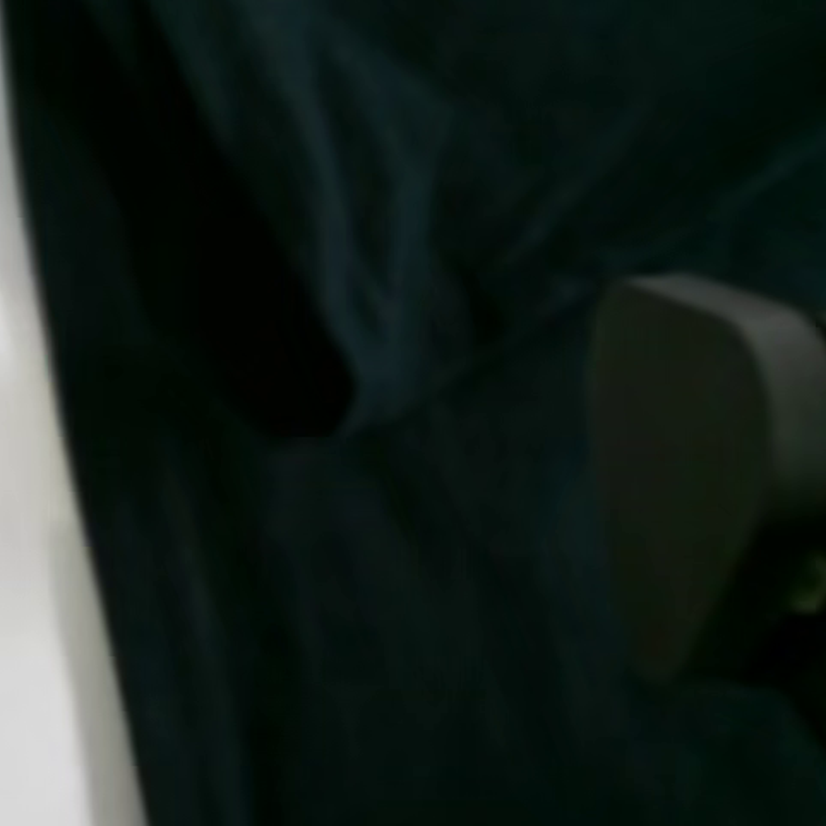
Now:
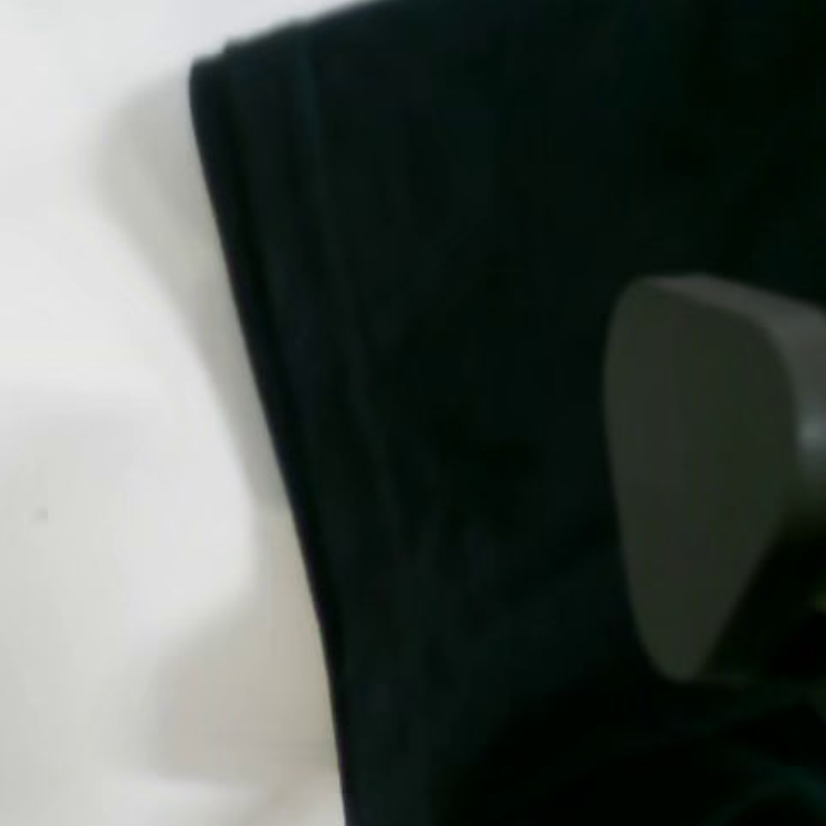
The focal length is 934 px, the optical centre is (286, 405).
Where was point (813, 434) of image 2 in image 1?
on the gripper
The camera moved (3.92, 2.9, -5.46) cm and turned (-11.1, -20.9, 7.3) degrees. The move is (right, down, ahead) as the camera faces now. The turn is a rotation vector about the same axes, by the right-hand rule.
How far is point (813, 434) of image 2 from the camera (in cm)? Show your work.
Match in image 1: it moves with the camera, so can't triangulate
Depth by eye: about 6.7 cm
